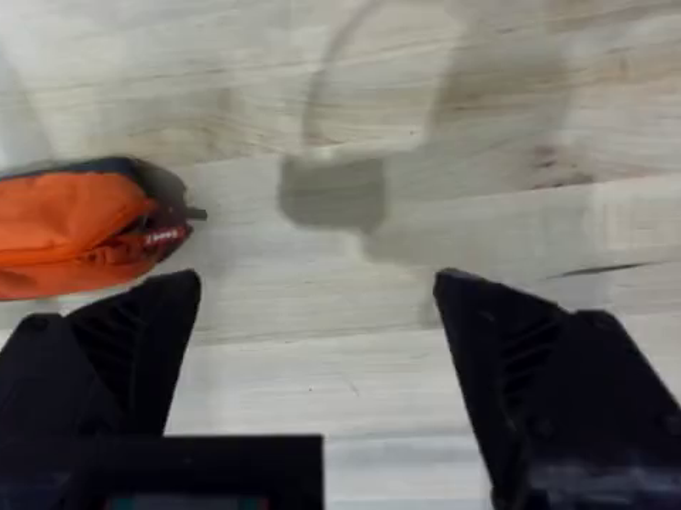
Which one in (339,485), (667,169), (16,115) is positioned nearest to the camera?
(667,169)

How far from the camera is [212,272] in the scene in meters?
0.373

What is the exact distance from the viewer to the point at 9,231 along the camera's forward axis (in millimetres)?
288

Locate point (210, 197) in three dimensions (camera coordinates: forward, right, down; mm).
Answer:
(355, -90, -40)

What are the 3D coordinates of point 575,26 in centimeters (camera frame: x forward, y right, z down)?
(30.2, 13.4, -13.1)

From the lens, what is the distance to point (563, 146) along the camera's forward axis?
0.323 meters

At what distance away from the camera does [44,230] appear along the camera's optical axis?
287mm

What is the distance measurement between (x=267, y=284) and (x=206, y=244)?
0.052 m

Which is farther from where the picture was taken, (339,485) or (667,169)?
(339,485)

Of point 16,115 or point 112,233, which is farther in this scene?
point 16,115

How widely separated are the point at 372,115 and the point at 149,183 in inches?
6.33

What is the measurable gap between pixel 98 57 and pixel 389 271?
0.241 metres

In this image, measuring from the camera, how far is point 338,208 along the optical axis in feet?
1.145

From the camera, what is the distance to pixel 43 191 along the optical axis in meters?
0.308

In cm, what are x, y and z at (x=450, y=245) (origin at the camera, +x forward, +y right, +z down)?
(34.9, 7.3, -0.6)

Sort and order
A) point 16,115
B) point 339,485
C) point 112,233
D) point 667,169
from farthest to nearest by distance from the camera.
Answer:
point 339,485
point 16,115
point 667,169
point 112,233

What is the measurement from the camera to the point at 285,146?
339 mm

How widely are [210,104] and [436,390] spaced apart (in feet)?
0.840

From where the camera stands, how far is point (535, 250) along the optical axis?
0.345m

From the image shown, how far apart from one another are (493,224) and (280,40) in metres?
0.179

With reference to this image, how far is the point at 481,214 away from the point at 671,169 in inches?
4.42

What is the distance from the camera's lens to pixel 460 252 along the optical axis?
0.350 m

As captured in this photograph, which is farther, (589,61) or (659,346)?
(659,346)
